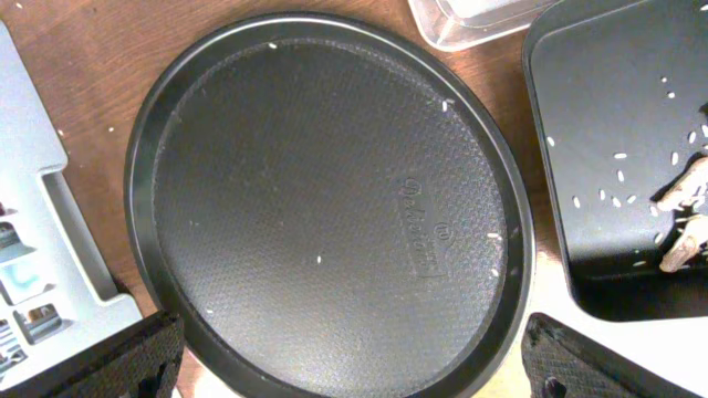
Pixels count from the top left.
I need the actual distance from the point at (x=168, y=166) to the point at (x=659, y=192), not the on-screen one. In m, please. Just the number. 0.385
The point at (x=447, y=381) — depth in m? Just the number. 0.286
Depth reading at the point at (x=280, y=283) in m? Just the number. 0.330
